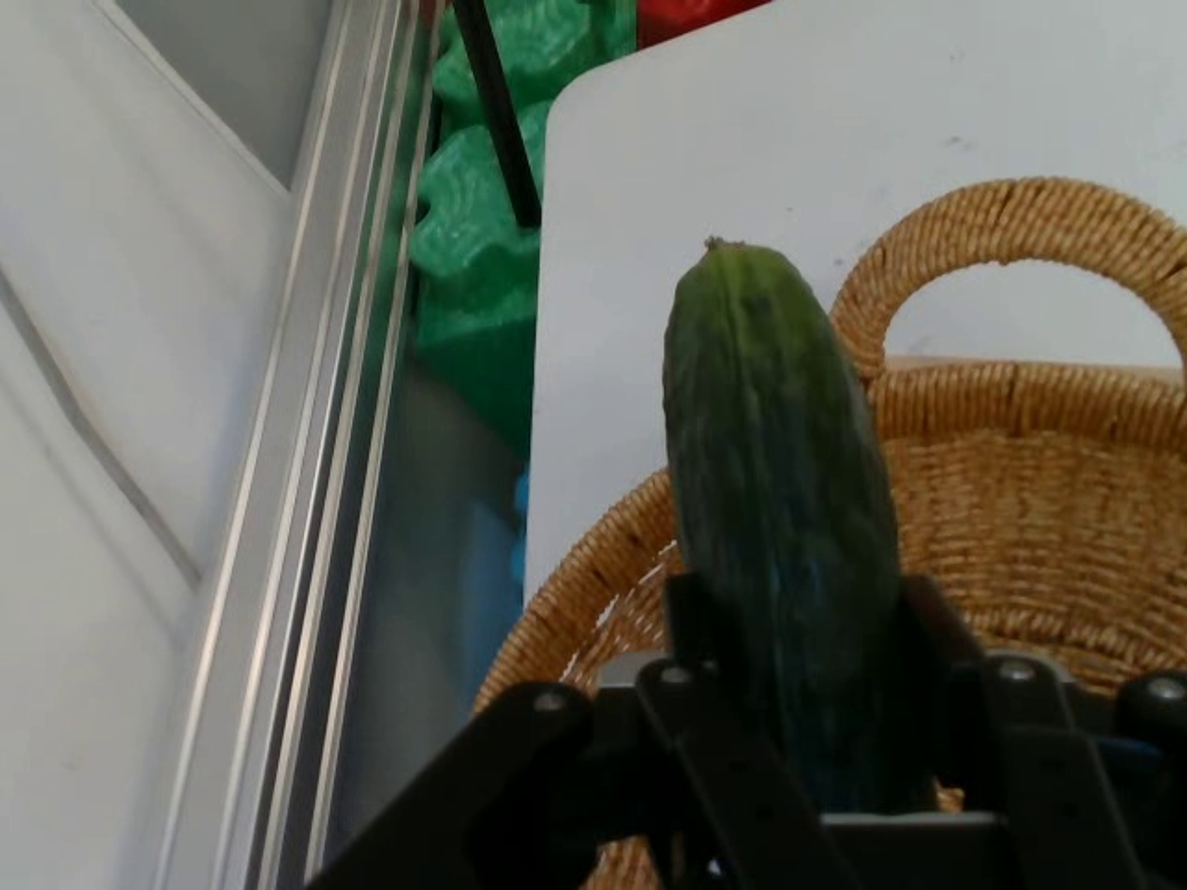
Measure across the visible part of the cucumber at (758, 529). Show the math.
Physical span ~ 3.2 cm
Endpoints: (680, 540), (895, 510)
Span in the image = sqrt((895 - 680)**2 + (540 - 510)**2) = 217 px
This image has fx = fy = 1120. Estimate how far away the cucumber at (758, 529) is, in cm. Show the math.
Depth = focal length * physical span / span in the image = 1120 * 3.2 / 217 = 16.5 cm
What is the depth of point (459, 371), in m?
0.724
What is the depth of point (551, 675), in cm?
33.2
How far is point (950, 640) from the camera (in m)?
0.148
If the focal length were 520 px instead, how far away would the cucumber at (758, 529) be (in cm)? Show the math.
Depth = focal length * physical span / span in the image = 520 * 3.2 / 217 = 7.7 cm
